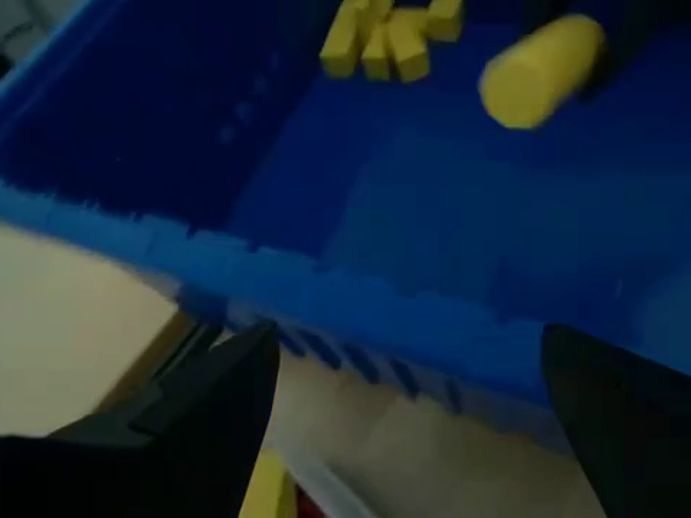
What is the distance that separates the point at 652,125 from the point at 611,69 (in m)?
0.22

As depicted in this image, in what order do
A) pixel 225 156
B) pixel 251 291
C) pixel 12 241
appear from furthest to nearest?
pixel 12 241, pixel 225 156, pixel 251 291

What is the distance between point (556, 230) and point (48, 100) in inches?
14.29

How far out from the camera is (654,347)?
0.967 ft

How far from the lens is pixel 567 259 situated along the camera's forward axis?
0.34 meters

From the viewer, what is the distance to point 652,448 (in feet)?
0.23

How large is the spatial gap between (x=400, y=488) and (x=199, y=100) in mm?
343

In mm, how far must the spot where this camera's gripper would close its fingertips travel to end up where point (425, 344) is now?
27

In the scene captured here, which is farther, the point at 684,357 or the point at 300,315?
the point at 684,357

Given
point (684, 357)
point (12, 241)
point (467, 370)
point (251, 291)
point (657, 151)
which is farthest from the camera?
point (12, 241)

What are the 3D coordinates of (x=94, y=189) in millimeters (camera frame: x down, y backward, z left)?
(-49, -336, 175)

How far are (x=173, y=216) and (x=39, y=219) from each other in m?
0.19

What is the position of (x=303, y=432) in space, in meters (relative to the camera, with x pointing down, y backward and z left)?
(0.134, -0.361, 0.032)

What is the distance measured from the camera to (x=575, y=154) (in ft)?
1.25

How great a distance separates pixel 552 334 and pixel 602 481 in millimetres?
31

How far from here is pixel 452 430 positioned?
0.32m

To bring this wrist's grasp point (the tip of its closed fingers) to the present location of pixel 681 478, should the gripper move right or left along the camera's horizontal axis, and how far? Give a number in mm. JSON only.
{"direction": "right", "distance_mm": 32}

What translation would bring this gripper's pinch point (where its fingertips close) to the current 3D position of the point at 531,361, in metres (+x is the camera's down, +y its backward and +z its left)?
(0.008, -0.014, -0.034)

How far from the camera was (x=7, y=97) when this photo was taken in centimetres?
28.8

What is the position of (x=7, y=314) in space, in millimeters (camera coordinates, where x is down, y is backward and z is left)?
(62, -540, 377)

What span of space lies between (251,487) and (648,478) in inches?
9.37

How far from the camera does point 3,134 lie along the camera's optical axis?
28.1 cm

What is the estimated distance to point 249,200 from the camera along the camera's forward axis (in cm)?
46.3

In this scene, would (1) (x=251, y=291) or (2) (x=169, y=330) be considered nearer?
(1) (x=251, y=291)

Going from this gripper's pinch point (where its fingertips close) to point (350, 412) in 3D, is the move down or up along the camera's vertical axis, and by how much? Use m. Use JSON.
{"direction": "down", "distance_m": 0.097}

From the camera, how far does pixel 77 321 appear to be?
0.50 metres

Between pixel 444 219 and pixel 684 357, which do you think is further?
pixel 444 219
